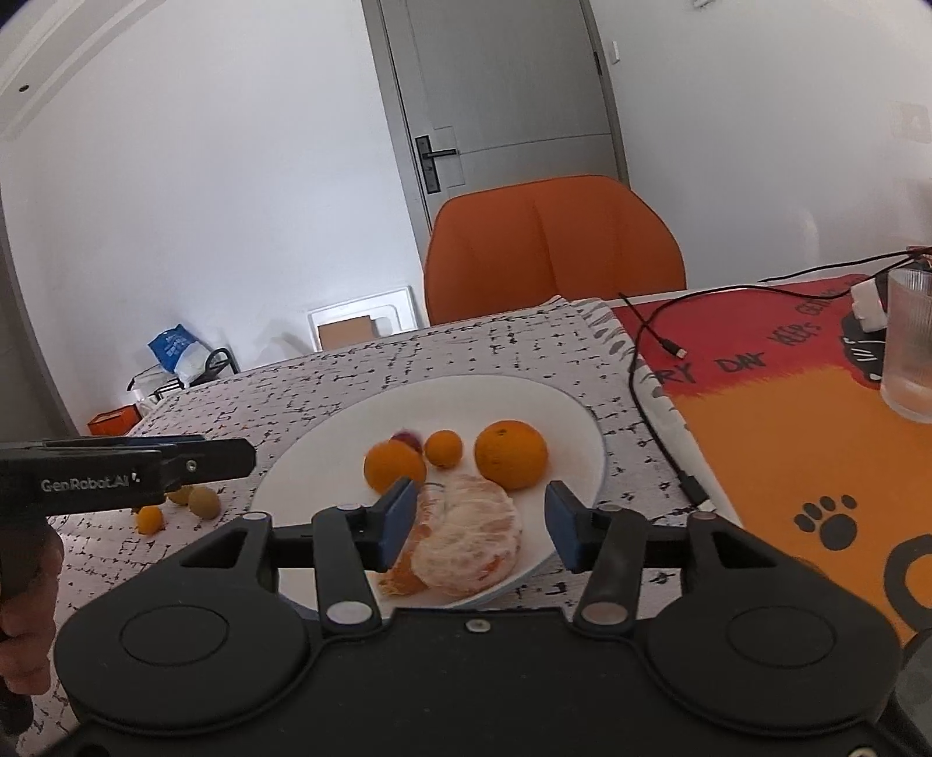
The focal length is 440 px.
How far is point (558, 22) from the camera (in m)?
1.26
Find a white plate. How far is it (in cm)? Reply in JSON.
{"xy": [318, 474], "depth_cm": 27.5}
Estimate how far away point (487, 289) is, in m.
0.75
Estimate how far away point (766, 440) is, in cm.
24.5
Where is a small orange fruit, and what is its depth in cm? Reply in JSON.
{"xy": [509, 450], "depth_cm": 23.5}
